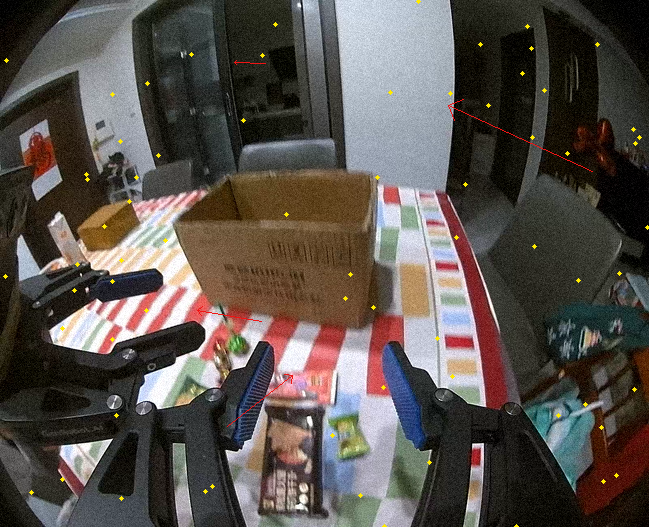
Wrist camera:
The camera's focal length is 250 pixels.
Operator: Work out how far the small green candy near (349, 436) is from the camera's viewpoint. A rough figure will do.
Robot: 20 cm
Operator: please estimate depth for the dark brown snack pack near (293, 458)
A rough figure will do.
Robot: 19 cm
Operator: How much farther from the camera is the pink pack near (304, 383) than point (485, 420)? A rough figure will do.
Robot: 19 cm
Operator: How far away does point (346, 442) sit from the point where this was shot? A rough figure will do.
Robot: 20 cm
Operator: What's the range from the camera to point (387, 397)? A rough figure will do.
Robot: 24 cm
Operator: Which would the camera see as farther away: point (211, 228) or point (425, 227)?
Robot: point (425, 227)
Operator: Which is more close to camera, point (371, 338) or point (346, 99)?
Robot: point (371, 338)
